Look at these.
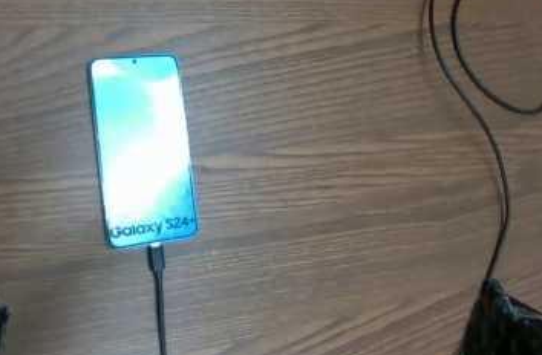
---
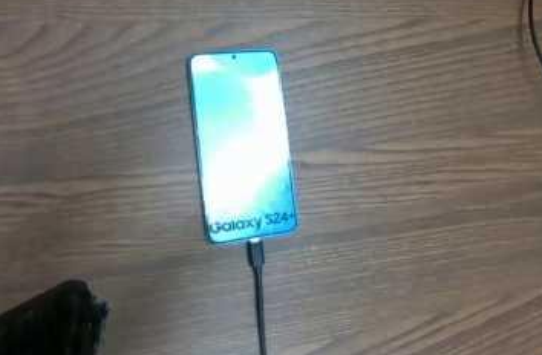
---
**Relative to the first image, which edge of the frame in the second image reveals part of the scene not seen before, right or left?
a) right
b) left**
b)

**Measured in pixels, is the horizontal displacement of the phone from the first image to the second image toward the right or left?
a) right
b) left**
a)

